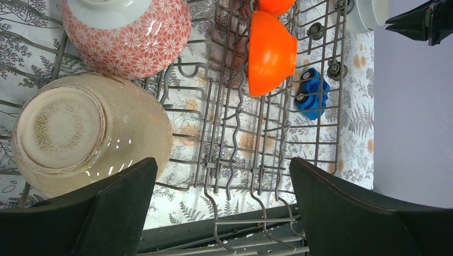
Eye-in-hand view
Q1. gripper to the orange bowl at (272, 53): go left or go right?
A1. right

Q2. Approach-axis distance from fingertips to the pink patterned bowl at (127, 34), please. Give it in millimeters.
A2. about 92 millimeters

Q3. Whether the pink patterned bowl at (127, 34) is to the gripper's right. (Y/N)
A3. N

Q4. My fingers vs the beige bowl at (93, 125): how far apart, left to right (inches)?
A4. 3.4 inches to the left

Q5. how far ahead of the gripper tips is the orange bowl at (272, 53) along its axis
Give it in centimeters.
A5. about 16.4 centimeters

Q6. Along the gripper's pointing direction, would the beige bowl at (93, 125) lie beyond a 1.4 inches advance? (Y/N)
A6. N

